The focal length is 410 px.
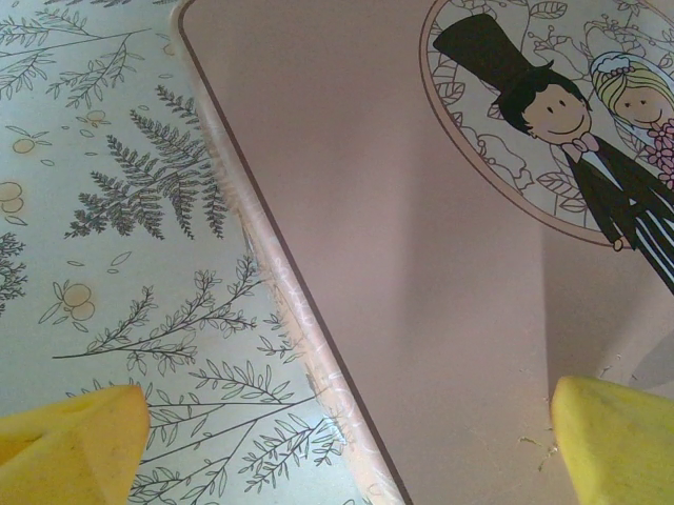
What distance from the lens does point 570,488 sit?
0.088 meters

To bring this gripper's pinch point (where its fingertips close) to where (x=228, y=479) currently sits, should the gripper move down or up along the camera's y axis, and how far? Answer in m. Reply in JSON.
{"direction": "down", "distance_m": 0.051}

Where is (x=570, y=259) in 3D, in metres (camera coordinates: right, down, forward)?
(0.063, 0.002, 0.113)

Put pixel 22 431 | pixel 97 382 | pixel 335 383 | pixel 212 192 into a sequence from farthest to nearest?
pixel 212 192 → pixel 97 382 → pixel 335 383 → pixel 22 431

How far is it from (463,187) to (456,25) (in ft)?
0.200

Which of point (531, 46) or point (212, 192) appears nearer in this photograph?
point (531, 46)

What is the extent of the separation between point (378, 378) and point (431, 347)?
1.5 centimetres

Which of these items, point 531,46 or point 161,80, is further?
point 161,80

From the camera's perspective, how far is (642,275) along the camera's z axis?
0.374ft

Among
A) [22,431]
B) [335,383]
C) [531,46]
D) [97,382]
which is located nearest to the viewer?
[22,431]

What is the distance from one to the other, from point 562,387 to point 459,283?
0.033 metres

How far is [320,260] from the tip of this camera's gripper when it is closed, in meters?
0.034

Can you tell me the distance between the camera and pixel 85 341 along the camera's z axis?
0.533 ft

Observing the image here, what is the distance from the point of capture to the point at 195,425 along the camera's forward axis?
0.516 ft

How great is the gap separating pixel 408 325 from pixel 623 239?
2.78 inches

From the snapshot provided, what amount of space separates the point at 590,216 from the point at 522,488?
7.6 cm

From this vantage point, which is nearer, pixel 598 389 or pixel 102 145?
pixel 598 389

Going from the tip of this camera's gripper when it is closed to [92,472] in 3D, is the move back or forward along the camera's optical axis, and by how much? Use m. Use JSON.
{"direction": "back", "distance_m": 0.018}

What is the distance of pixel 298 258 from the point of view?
0.102m

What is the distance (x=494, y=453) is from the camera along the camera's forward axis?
0.095 meters

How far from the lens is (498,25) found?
13.9 centimetres

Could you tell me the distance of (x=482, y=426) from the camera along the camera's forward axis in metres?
0.096

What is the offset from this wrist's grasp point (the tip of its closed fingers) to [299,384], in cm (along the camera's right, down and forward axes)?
(-1.9, 2.0, 7.5)

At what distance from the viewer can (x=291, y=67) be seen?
0.119 m

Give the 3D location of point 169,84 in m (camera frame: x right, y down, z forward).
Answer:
(-0.090, -0.088, 0.213)

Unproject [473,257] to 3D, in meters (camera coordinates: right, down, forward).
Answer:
(0.035, 0.001, 0.109)
